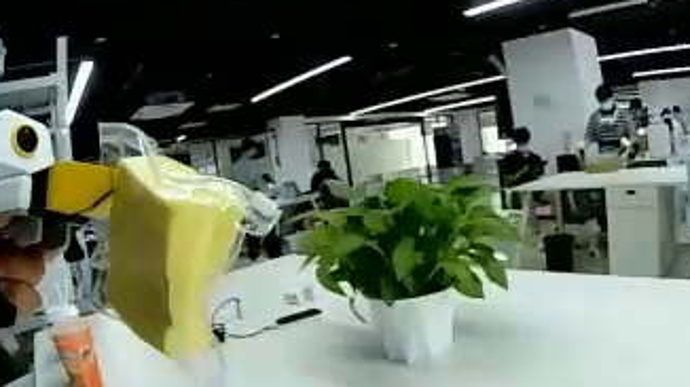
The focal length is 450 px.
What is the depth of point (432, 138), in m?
5.731
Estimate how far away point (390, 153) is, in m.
5.688
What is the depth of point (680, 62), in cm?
509.6
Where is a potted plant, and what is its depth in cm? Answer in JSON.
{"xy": [407, 246], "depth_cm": 65.9}
